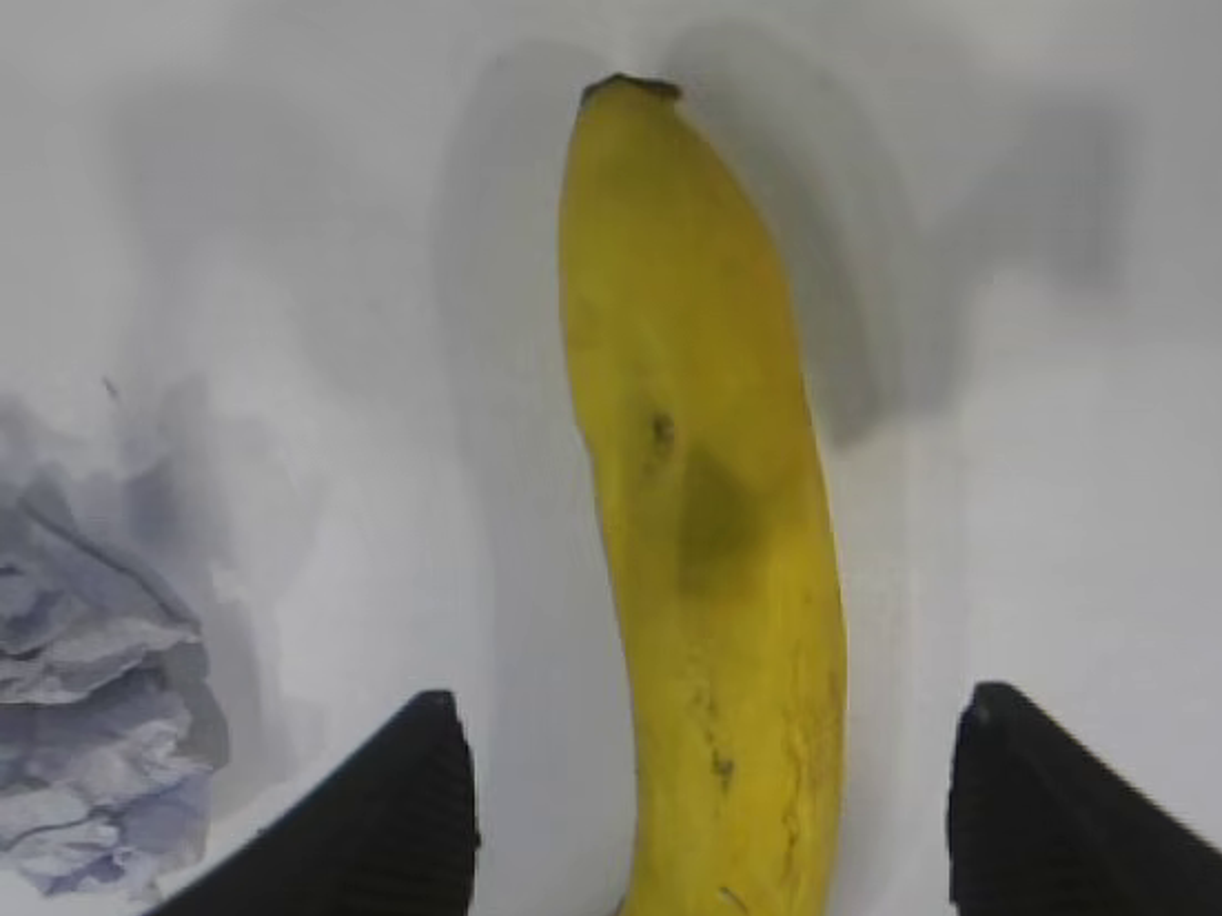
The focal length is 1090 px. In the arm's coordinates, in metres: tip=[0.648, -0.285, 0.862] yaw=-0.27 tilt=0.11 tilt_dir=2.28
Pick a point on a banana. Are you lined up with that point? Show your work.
Banana: at (677, 320)
Going straight down, the gripper lands at: (719, 600)
Gap right in the picture ≈ -0.006 m
Gap up in the picture ≈ 0.037 m
Picture right, in the arm's axes = (cos(yaw), sin(yaw)) = (cos(-0.27), sin(-0.27)) = (0.964, -0.267)
Picture up, in the arm's axes = (-sin(yaw), cos(yaw)) = (0.267, 0.964)
Move = gap right * picture right + gap up * picture up = -0.006 * (0.964, -0.267) + 0.037 * (0.267, 0.964) = (0.004, 0.037) m
Goal = tip + move = (0.648, -0.285) + (0.004, 0.037) = (0.652, -0.248) m
Length of the move = sqrt(0.004^2 + 0.037^2) = 0.037 m
Lined up (within 0.02 m)? 0.037 >= 0.02, so no
